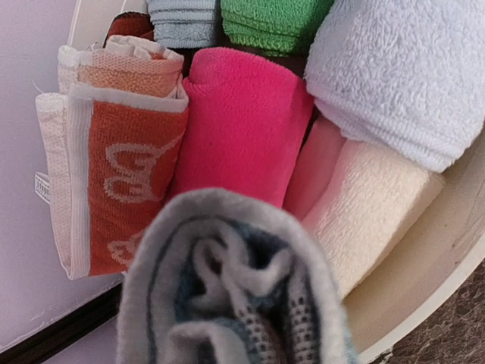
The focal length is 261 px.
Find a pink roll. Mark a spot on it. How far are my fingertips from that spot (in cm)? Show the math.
Where the fingertips would meet: at (242, 321), depth ≈ 9.2 cm
Pink roll: at (243, 122), depth ≈ 11.3 cm
Forward = object depth - fingertip depth = 11.3 - 9.2 = 2.1 cm
Right of the fingertips ≈ 0.1 cm
Down from the fingertips ≈ -8.1 cm
Straight-line distance = √(forward² + right² + down²) = √(2.1² + 0.1² + (-8.1)²) = 8.4 cm
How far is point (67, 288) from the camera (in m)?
0.286
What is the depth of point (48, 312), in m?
0.263
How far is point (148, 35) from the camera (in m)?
0.147
